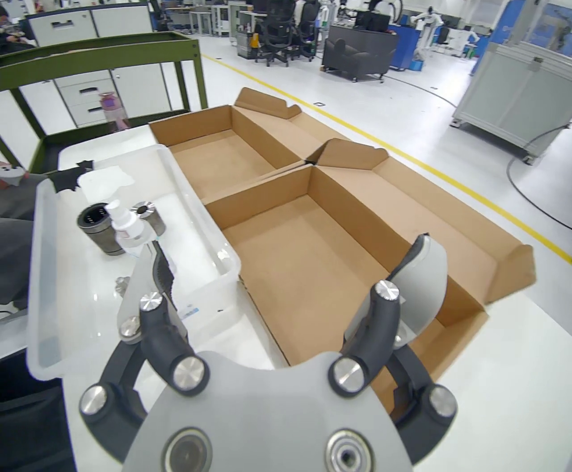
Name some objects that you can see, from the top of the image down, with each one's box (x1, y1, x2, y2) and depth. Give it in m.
black office chair: [290, 0, 320, 62]; 3.689 m
black office chair: [255, 0, 295, 67]; 3.526 m
white cabinet: [111, 64, 171, 118]; 1.609 m
open cardboard box: [150, 88, 346, 199]; 0.528 m
pink water bottle: [100, 92, 130, 132]; 0.766 m
open cardboard box: [205, 139, 535, 378]; 0.359 m
clear plastic bin: [27, 145, 240, 380]; 0.281 m
silver metal cylinder: [130, 202, 166, 236]; 0.329 m
dark metal cylinder: [77, 203, 124, 256]; 0.317 m
small metal part: [374, 280, 399, 301]; 0.082 m
small metal part: [139, 291, 163, 312]; 0.081 m
small metal part: [120, 316, 140, 338]; 0.080 m
small metal part: [173, 356, 205, 392]; 0.056 m
small metal part: [333, 357, 365, 393]; 0.055 m
small metal part: [80, 385, 107, 415]; 0.060 m
small metal part: [429, 385, 457, 418]; 0.061 m
small metal part: [164, 428, 212, 472]; 0.043 m

